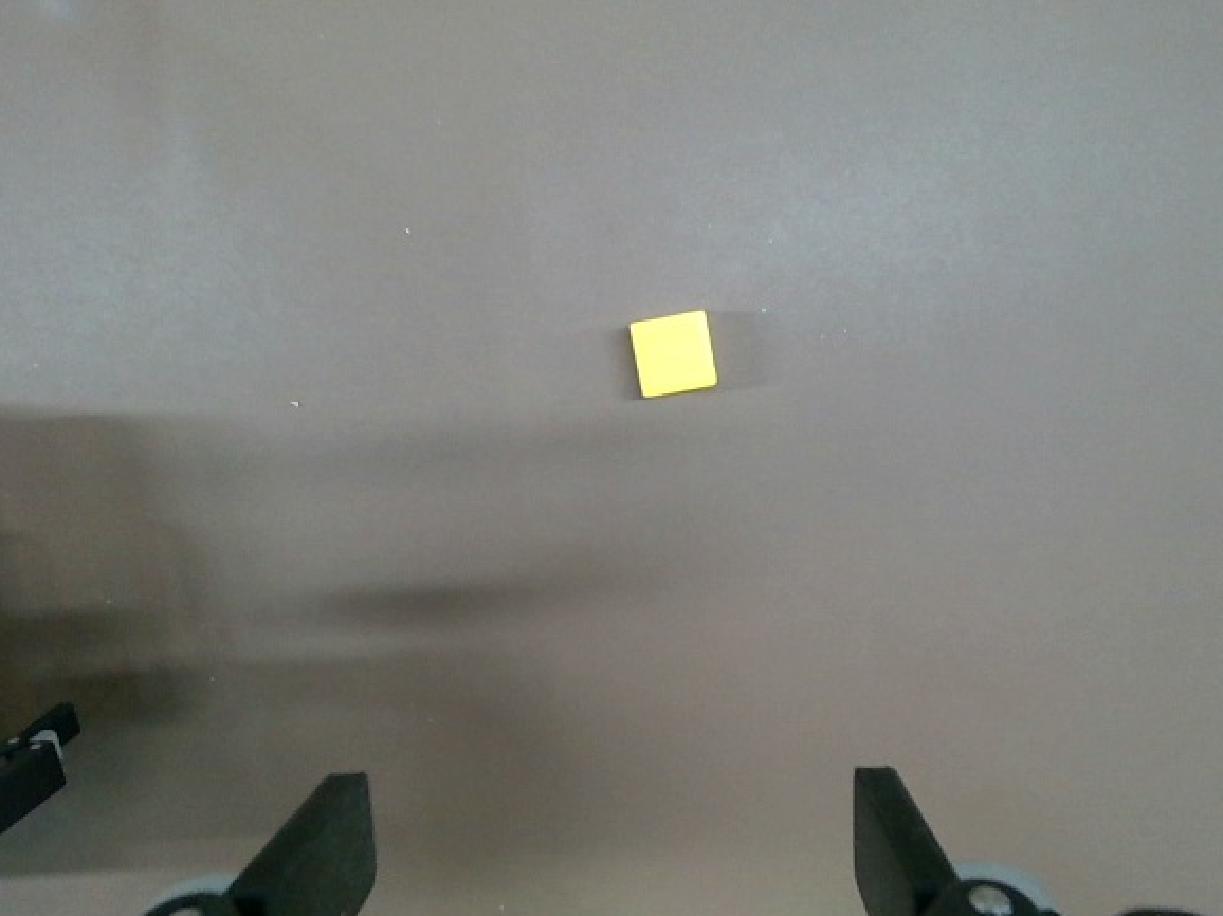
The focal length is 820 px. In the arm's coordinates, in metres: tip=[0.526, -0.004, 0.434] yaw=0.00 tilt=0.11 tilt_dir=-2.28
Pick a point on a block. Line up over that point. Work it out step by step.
Block: pixel (673, 350)
Where the gripper would land: (689, 449)
Gap right in the image ≈ -0.008 m
Gap up in the image ≈ 0.072 m
Image right, in the arm's axes = (cos(yaw), sin(yaw)) = (cos(0.00), sin(0.00)) = (1.000, 0.000)
Image up, in the arm's axes = (-sin(yaw), cos(yaw)) = (0.000, 1.000)
Move = gap right × image right + gap up × image up = -0.008 × (1.000, 0.000) + 0.072 × (0.000, 1.000) = (-0.008, 0.072) m
New position = tip + move = (0.526, -0.004) + (-0.008, 0.072) = (0.518, 0.068) m
Length of the move = √((-0.008)² + 0.072²) = 0.072 m
Lined up before moving (within 0.02 m)? 0.072 ≥ 0.02, so no
